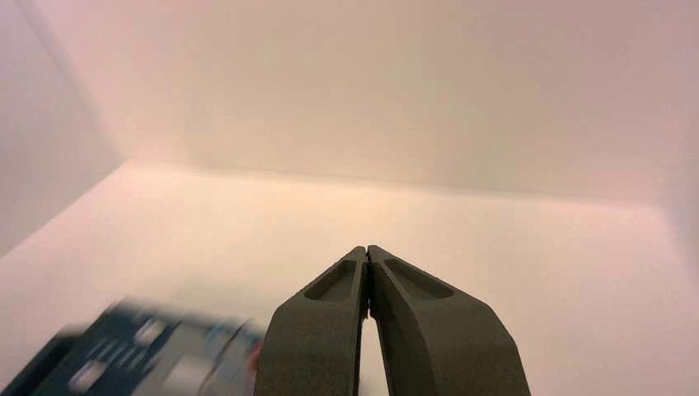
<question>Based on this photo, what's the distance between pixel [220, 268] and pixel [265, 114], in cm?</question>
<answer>29.1 cm</answer>
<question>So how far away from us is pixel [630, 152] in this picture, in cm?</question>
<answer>51.6 cm</answer>
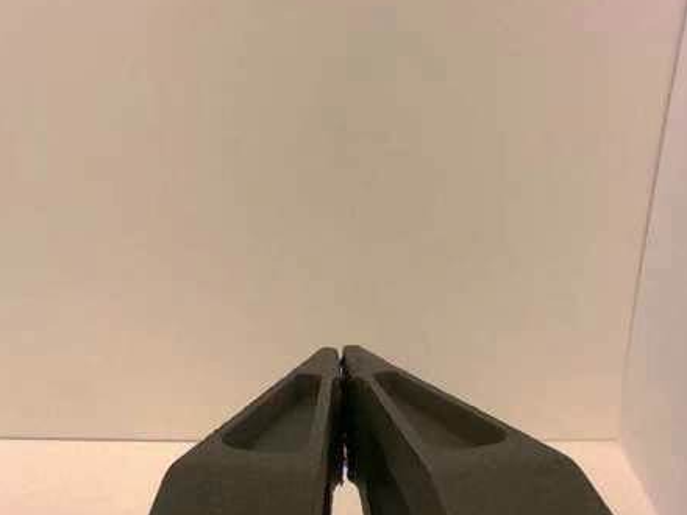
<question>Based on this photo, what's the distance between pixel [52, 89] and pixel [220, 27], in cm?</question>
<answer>15.3 cm</answer>
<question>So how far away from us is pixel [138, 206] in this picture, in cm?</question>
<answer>58.1 cm</answer>
